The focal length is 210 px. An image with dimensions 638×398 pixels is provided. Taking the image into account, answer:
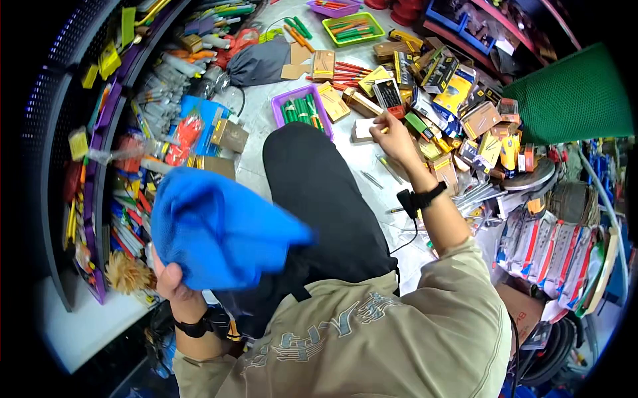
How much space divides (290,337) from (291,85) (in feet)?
3.062

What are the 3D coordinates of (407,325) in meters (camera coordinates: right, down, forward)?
(0.099, 0.166, 0.212)

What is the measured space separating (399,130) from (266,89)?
0.715 metres

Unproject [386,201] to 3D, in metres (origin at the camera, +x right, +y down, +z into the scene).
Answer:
(0.248, 0.023, 0.868)

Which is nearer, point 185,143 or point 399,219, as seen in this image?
point 185,143

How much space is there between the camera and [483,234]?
899 millimetres

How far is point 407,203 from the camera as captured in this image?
1.440 ft

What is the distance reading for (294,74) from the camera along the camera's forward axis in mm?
815

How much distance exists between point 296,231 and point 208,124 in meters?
0.710

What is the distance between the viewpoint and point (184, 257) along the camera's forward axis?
0.157m

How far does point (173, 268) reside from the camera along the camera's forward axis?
0.149 meters

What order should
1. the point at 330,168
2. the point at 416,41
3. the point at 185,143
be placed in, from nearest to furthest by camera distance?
the point at 330,168, the point at 185,143, the point at 416,41

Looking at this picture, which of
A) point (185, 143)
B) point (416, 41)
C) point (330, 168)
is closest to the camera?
point (330, 168)

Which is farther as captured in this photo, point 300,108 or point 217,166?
point 300,108

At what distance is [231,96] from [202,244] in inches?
36.38

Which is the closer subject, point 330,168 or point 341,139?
point 330,168

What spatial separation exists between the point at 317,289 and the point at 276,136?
0.313 m

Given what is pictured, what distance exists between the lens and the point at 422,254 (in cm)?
86.5

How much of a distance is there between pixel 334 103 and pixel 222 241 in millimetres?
781

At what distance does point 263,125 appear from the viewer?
84.1 centimetres

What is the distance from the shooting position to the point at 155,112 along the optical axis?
540 mm

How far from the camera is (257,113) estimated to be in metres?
0.837

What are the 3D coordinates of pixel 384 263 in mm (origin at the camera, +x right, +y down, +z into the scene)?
(111, 137, 392)
